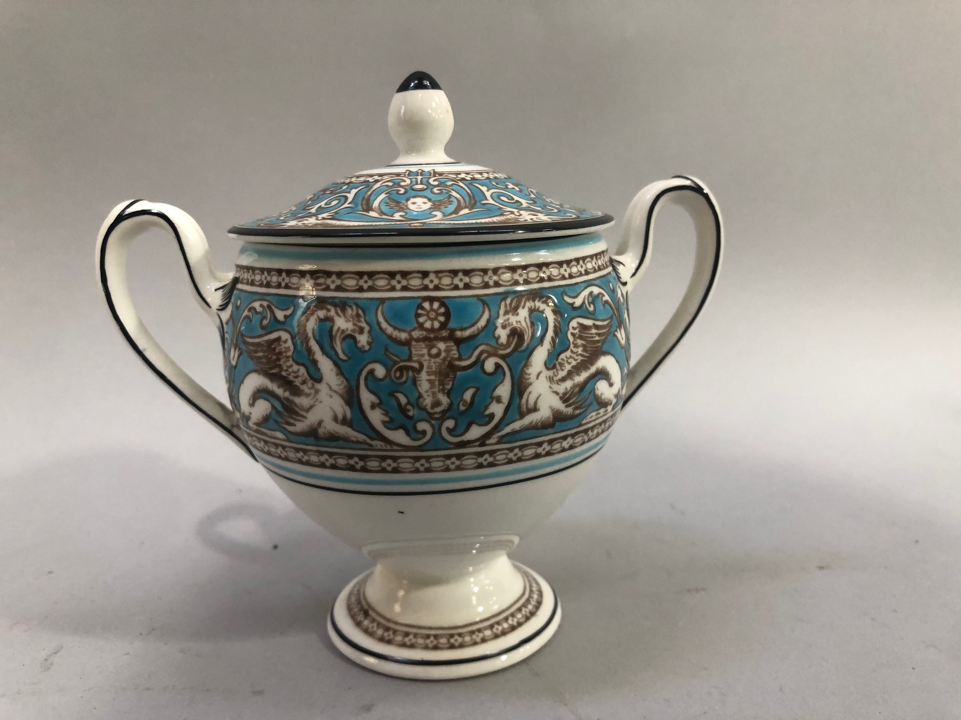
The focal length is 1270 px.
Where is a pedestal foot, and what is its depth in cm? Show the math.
Pixel: (444, 640)
Edge pixels: (333, 640), (559, 623)
Size in pixels = sqrt((559 - 333)**2 + (640 - 623)**2) = 227 px
Physical size ~ 5.3 cm
Depth = focal length * physical size / size in pixels = 1270 * 5.3 / 227 = 29.7 cm
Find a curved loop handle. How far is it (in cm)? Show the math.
Pixel: (201, 284)
Edge pixels: (130, 202), (251, 455)
Size in pixels = sqrt((251 - 130)**2 + (455 - 202)**2) = 280 px
Physical size ~ 6.3 cm
Depth = focal length * physical size / size in pixels = 1270 * 6.3 / 280 = 28.6 cm
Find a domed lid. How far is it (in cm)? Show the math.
Pixel: (422, 190)
Edge pixels: (229, 230), (609, 216)
Size in pixels = sqrt((609 - 229)**2 + (230 - 216)**2) = 380 px
Physical size ~ 8.1 cm
Depth = focal length * physical size / size in pixels = 1270 * 8.1 / 380 = 27.1 cm
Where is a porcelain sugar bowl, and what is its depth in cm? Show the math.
Pixel: (424, 374)
Edge pixels: (400, 86), (477, 672)
Size in pixels = sqrt((477 - 400)**2 + (672 - 86)**2) = 591 px
Physical size ~ 12.5 cm
Depth = focal length * physical size / size in pixels = 1270 * 12.5 / 591 = 26.9 cm
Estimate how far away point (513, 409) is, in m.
0.260
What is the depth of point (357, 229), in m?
0.252
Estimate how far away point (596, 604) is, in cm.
31.4
